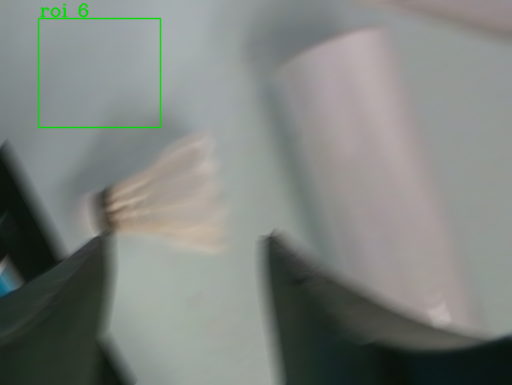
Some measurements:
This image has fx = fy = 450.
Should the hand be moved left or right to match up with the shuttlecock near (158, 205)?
Left.
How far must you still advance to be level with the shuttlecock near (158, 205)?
7.8 centimeters.
